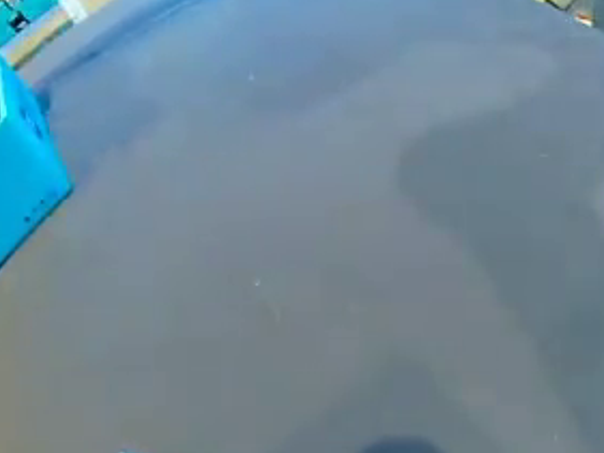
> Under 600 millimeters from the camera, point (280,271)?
Yes.
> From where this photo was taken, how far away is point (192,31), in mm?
675 millimeters.
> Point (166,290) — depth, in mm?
385 millimeters.
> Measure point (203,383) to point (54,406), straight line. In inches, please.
6.4 inches.
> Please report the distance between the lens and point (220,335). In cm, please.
34.5 centimeters.
